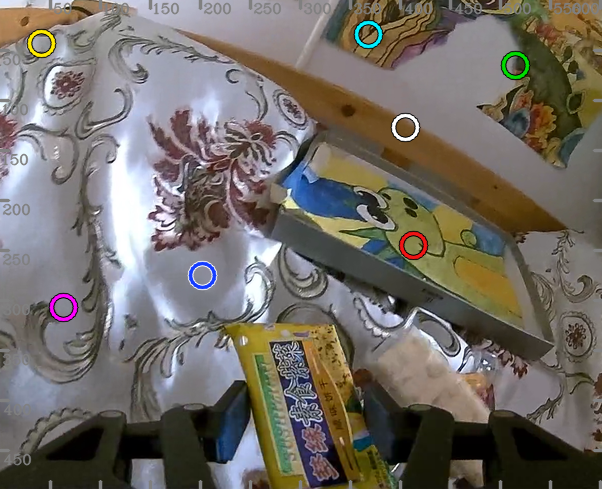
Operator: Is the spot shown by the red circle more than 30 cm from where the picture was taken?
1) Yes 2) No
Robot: 1
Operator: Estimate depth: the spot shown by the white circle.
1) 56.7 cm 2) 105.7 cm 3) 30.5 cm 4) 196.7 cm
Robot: 1
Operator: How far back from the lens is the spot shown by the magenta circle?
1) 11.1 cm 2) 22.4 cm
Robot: 2
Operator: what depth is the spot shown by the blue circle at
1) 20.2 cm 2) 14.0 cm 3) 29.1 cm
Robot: 3
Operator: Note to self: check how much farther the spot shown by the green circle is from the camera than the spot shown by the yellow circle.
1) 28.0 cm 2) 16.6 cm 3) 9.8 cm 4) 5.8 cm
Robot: 1
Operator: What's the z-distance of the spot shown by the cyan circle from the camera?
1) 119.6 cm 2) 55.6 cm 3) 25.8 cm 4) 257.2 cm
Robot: 2
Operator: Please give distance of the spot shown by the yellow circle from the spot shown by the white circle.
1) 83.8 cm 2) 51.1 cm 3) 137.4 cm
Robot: 2
